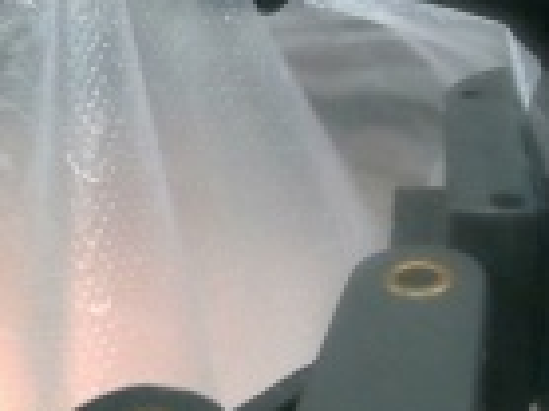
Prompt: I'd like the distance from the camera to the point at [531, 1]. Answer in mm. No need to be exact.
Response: roughly 1155 mm

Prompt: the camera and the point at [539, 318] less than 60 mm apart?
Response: no

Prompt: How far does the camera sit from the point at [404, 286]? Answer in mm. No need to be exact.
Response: roughly 75 mm

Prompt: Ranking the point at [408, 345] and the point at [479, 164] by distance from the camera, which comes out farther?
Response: the point at [479, 164]

